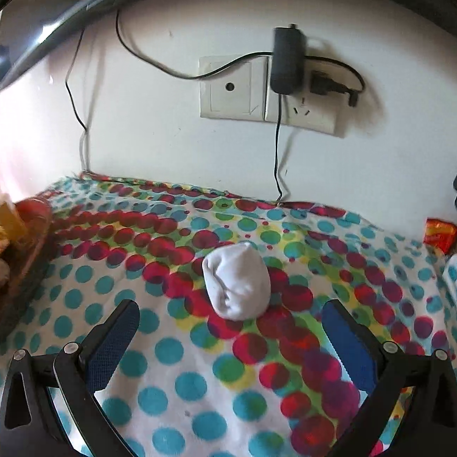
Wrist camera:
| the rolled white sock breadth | 5 centimetres |
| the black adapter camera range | 14 centimetres |
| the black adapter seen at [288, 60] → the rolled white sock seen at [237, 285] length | 20 centimetres |
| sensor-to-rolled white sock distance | 16 centimetres |
